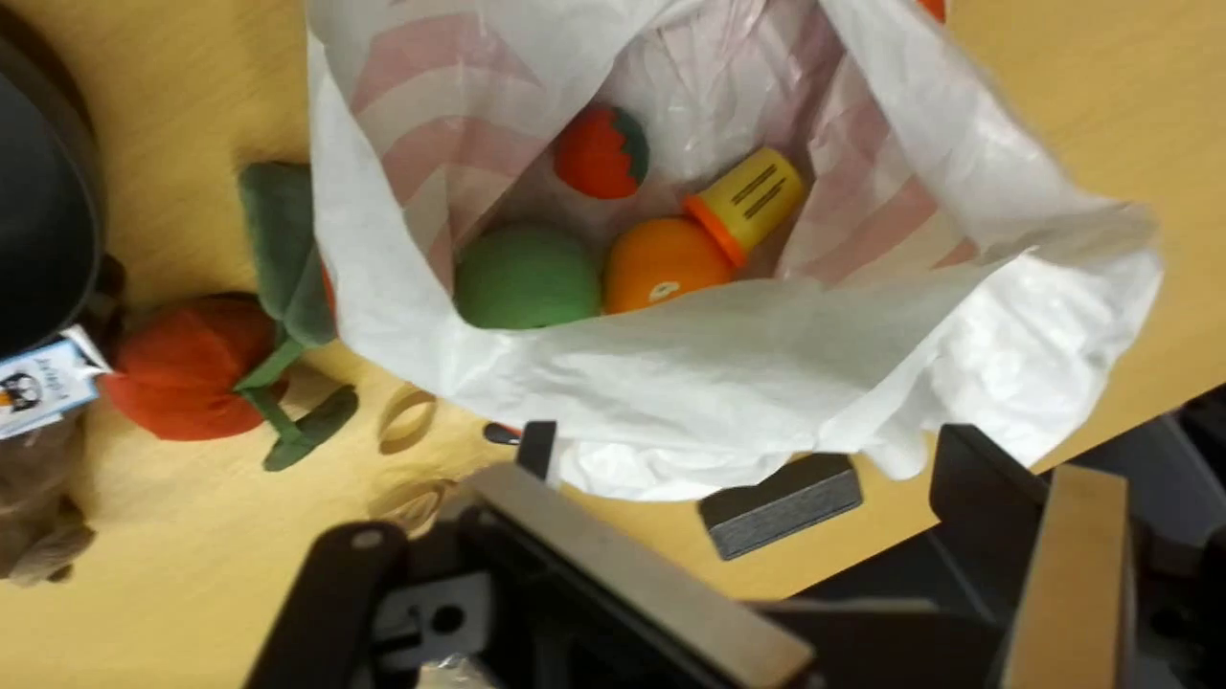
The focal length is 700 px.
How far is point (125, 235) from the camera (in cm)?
36.0
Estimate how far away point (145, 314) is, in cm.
38.6
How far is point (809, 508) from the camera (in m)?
0.58
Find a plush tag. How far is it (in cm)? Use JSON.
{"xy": [47, 383], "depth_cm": 32.8}
